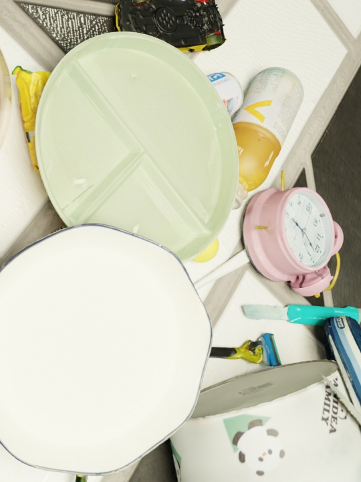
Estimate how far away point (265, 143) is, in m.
0.700
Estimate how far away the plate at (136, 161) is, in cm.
59.8
